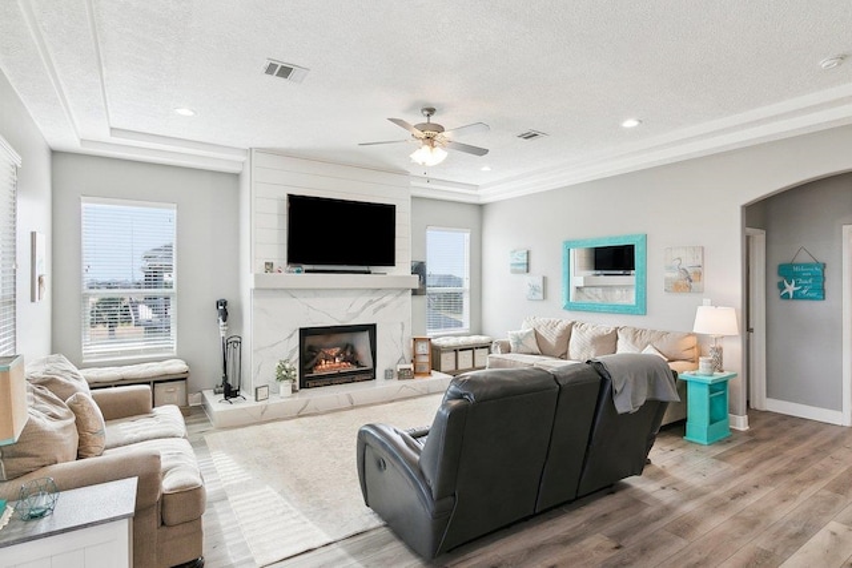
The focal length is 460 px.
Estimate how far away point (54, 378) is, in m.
2.87
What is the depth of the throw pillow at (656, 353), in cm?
494.1
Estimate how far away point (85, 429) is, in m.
2.63
